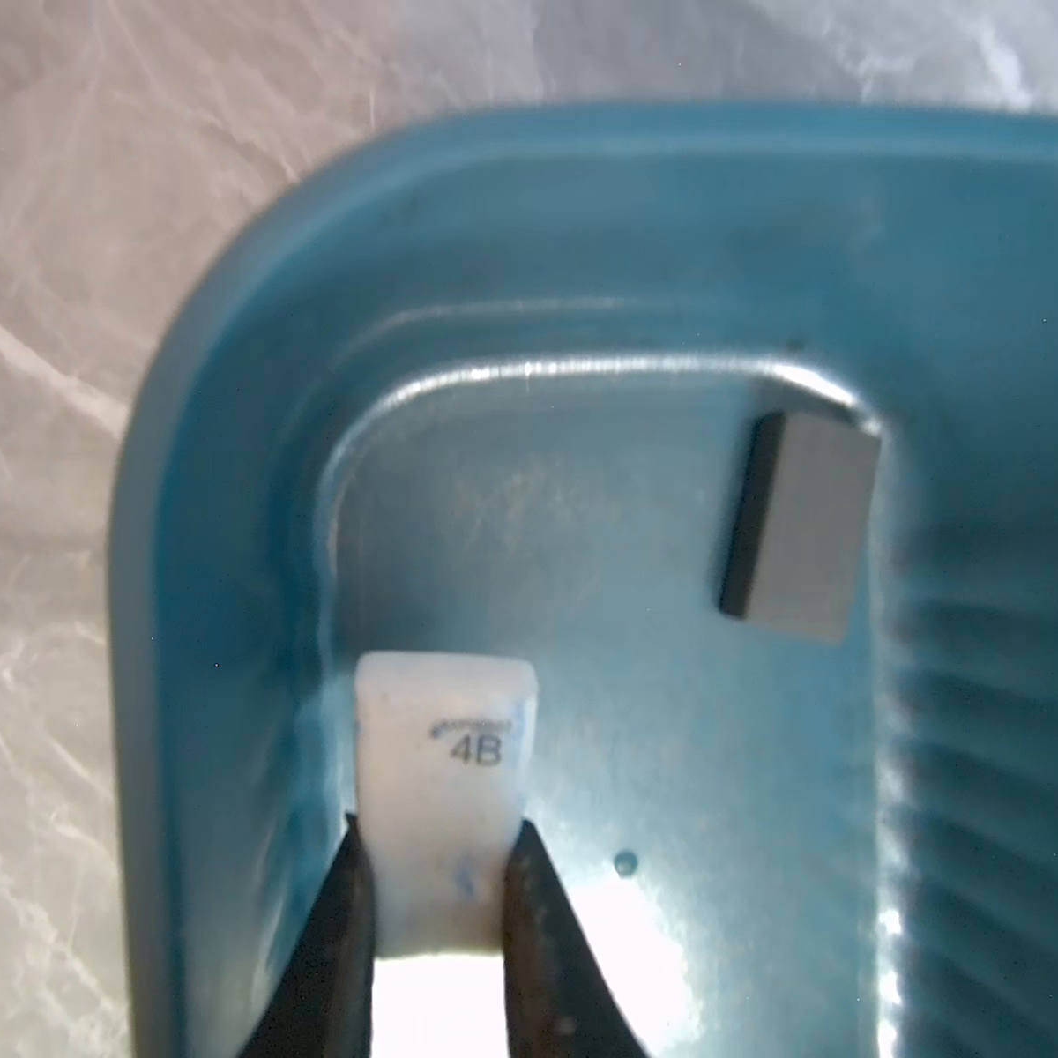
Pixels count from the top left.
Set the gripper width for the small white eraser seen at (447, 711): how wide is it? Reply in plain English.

Approximately 2 centimeters.

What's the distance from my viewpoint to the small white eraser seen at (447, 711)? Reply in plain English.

The camera is 8 centimeters from the small white eraser seen at (447, 711).

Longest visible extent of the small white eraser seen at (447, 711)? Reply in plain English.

I'd put the small white eraser seen at (447, 711) at 4 centimeters.

